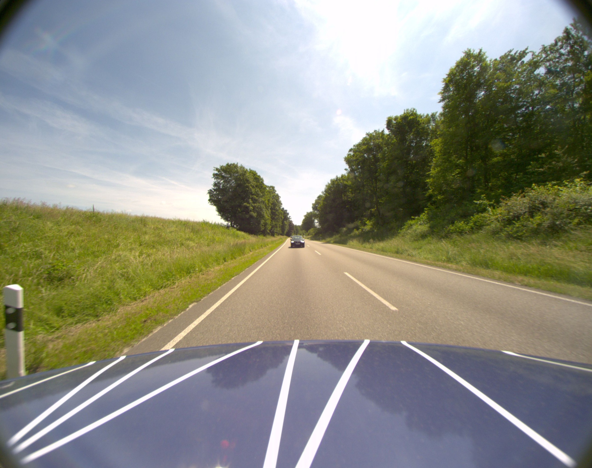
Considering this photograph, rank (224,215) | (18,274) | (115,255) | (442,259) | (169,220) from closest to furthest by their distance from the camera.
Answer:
(18,274) → (115,255) → (442,259) → (169,220) → (224,215)

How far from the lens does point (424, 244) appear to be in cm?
1698

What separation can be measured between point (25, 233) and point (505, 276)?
18.2m

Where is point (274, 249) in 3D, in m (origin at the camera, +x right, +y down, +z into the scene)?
(-2.58, 1.49, 23.22)

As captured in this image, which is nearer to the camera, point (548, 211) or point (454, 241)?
point (548, 211)

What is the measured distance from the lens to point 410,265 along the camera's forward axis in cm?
1025

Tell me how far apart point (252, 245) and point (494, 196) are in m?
21.3

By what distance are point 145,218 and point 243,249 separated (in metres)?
10.1

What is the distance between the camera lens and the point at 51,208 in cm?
1137

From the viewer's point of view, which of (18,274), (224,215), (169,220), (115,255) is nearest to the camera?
(18,274)

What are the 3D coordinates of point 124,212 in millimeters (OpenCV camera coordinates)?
(-13877, -1899, 16683)

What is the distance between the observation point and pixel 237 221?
138 feet

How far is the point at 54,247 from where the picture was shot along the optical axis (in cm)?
751

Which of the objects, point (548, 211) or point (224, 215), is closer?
point (548, 211)

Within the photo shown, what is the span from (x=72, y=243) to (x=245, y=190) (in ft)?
114

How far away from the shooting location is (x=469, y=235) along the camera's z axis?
14497 millimetres

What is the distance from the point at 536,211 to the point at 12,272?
21876 mm

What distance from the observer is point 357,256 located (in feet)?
48.2

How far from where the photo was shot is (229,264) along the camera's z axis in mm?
12611

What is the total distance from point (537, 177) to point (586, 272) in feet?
50.3

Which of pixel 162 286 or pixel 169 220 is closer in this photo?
pixel 162 286

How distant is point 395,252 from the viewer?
54.0ft

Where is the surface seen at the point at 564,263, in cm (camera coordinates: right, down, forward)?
(806, 82, 627)
